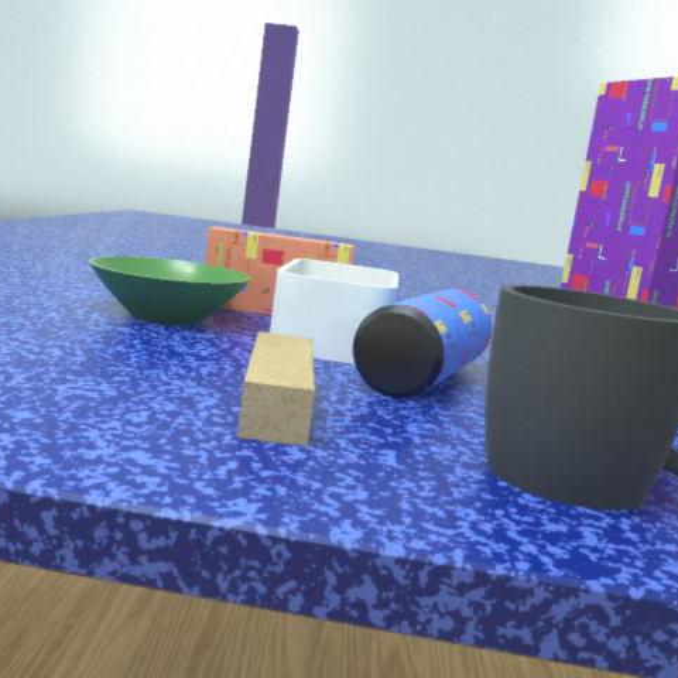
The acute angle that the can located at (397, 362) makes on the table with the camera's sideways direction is 68°.
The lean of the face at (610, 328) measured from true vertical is 0°.
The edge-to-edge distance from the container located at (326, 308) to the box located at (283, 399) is 72 mm.
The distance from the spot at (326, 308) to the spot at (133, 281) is 133 mm.
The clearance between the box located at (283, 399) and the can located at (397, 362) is 24 mm.
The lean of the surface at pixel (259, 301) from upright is 0°.
